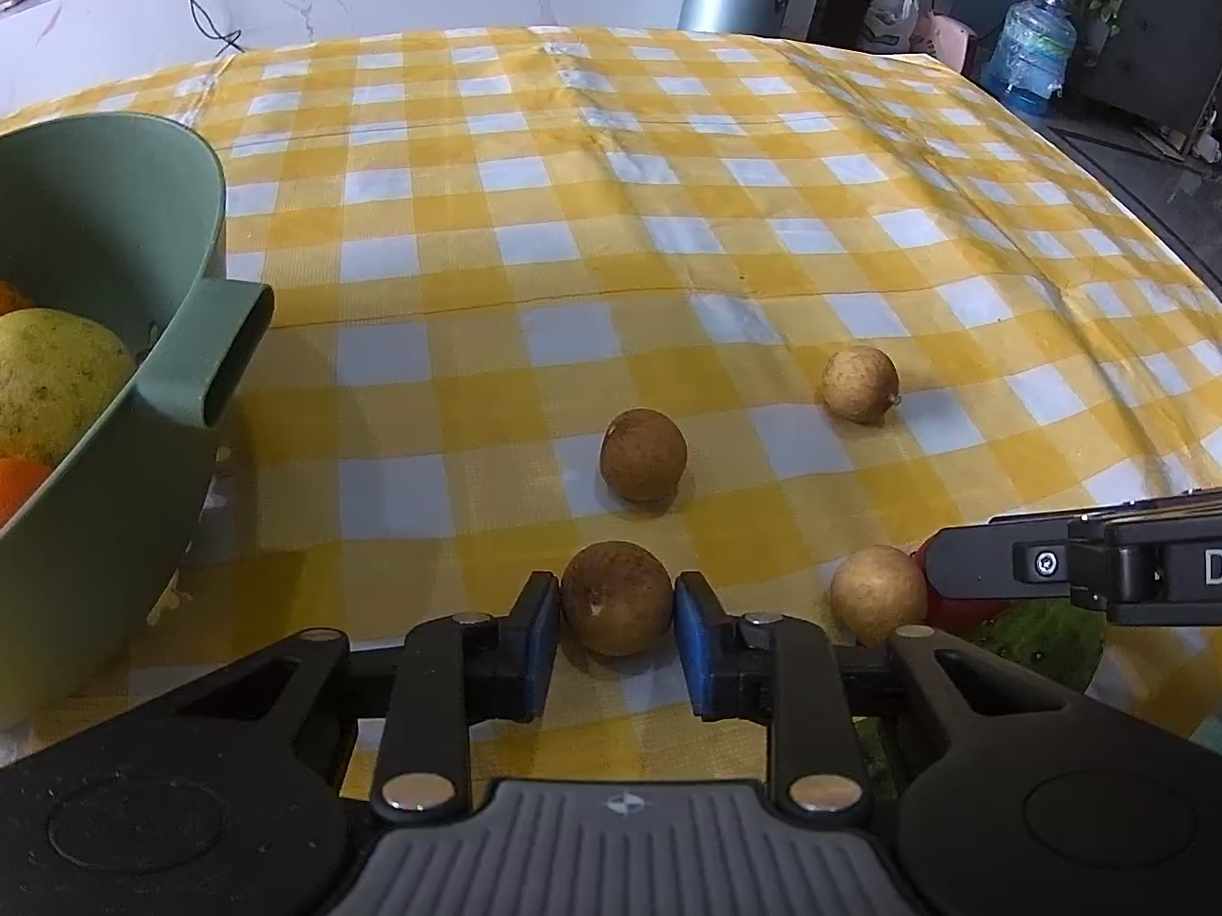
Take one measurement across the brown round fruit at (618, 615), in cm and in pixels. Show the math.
True span ≈ 2.7 cm
Opposite edges: (611, 540), (623, 660)
Span in pixels = √((623 − 611)² + (660 − 540)²) = 121 px
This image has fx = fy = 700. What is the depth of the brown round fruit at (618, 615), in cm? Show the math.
Distance from the camera = focal length × true span ÷ span in pixels = 700 × 2.7 ÷ 121 = 15.6 cm
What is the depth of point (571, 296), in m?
0.246
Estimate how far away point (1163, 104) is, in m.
2.155
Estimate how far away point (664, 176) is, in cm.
31.8
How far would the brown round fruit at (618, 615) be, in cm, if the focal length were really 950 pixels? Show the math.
Distance from the camera = focal length × true span ÷ span in pixels = 950 × 2.7 ÷ 121 = 21.2 cm
